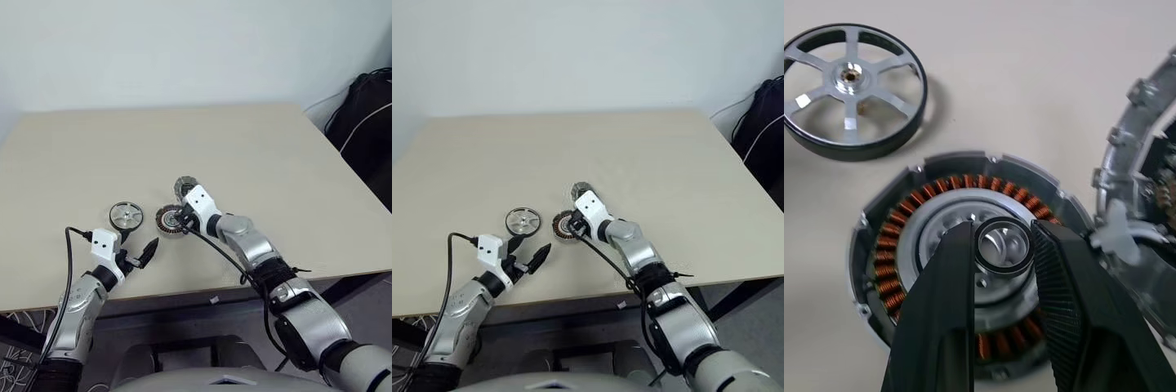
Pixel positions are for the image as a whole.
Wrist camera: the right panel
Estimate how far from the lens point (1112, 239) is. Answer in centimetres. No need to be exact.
12
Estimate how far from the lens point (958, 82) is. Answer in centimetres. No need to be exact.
21
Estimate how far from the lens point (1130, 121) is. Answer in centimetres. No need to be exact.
12
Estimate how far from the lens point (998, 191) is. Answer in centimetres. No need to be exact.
14
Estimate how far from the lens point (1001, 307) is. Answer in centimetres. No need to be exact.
11
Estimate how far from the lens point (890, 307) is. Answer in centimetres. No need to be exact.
11
